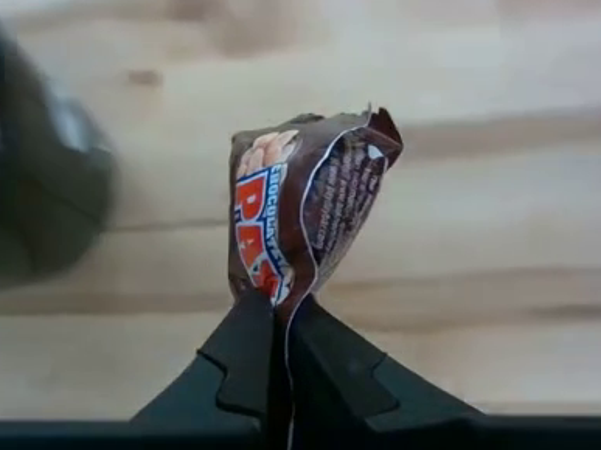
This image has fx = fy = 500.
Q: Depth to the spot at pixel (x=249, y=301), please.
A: 9.7 cm
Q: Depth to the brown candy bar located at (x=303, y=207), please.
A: 9.9 cm
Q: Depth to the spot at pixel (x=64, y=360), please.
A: 25.5 cm
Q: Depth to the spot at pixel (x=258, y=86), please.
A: 26.1 cm
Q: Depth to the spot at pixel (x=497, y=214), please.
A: 24.4 cm
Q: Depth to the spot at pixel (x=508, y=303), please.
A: 24.0 cm
